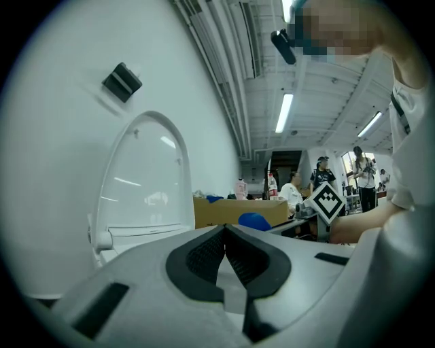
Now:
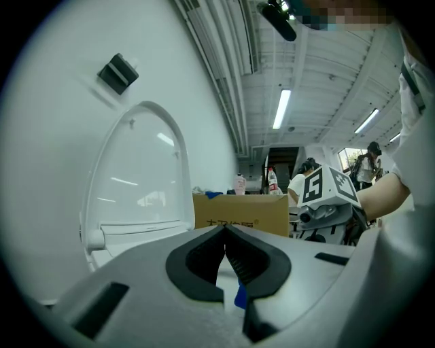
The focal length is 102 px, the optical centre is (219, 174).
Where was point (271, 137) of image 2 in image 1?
[274, 141]
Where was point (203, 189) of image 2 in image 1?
[204, 193]
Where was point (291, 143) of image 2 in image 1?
[293, 146]
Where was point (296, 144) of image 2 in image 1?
[299, 148]
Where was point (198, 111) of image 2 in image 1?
[200, 116]
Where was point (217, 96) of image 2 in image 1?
[220, 101]
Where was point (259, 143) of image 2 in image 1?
[262, 146]
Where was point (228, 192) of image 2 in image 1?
[229, 196]
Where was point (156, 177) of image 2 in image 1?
[159, 183]
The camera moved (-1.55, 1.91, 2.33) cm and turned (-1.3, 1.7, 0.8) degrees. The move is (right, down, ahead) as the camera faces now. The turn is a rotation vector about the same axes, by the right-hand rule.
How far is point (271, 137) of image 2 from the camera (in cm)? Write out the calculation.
In image 1: (274, 141)
Lens distortion: too large to triangulate
Estimated depth ≈ 323.2 cm
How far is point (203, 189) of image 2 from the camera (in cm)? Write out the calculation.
In image 1: (204, 193)
Lens distortion: small
Corrected for the turn = (204, 193) rotated by (1.3, -1.7, -0.8) degrees = (201, 191)
Shift in x = 201 - 203 = -2 px, too small to triangulate
Estimated depth ≈ 119.9 cm
